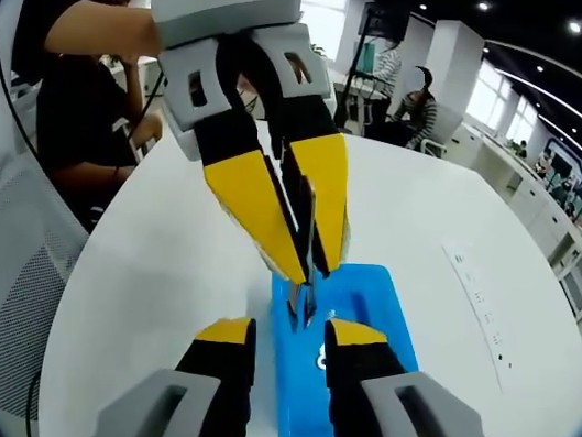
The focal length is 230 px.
What's the camera depth reading for the point at 325,264? A rough figure will do. Say it as you would aloud. three inches
How far away does the point at 395,29 sit from the point where this was shot? A rough figure will do. Say it as you would aloud. forty-four inches
Is the point at 252,340 less than 7 inches from the camera? Yes or no? yes
Tell me the distance from the camera to the point at 116,173. A rough figure will do. Say it as you would aloud. twenty-two inches
Camera-to-point at 373,339 range? A rough figure will do. Say it as you would aloud. three inches
How far does the camera sit from the point at 120,359? A rough figure will do. Say it as you would aloud. six inches
What's the 3D distance the point at 252,340 to the point at 373,339? A rough figure will do. Say it as you would aloud. two inches
Quick one: depth of the point at 311,74? A rough figure will do. Say it as you would aloud. four inches
